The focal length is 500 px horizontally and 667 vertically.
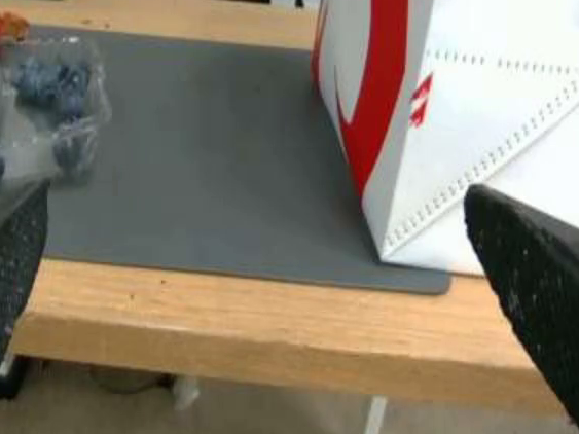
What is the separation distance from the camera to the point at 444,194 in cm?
29.1

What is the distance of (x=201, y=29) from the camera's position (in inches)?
26.25

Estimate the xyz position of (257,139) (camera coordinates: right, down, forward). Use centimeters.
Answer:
(-2.8, -4.9, 41.9)

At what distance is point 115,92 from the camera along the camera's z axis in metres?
0.460

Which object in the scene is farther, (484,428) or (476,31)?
(484,428)

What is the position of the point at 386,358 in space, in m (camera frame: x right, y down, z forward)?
(0.045, 0.051, 0.254)

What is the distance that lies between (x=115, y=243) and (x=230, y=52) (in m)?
0.348

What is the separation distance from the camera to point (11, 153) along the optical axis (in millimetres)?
312

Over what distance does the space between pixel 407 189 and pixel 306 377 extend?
9.7 centimetres

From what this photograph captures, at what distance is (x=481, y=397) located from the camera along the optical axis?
10.48 inches

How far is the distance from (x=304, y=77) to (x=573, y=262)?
476 mm

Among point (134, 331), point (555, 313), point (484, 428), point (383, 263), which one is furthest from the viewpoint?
point (484, 428)

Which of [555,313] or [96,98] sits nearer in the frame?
[555,313]

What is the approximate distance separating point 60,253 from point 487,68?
0.242 meters

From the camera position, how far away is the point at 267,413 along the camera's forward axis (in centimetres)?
124.9

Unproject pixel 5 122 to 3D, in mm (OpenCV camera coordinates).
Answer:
(-233, -57, 378)

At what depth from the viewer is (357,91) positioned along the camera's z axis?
34.9 cm

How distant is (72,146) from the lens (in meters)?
0.329

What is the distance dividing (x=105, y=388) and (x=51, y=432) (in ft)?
0.492

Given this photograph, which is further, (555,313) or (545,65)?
(545,65)

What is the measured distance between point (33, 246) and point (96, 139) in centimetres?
29.9

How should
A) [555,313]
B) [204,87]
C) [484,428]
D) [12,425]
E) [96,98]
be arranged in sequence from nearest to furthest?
[555,313] < [96,98] < [204,87] < [12,425] < [484,428]

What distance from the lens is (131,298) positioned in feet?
0.837
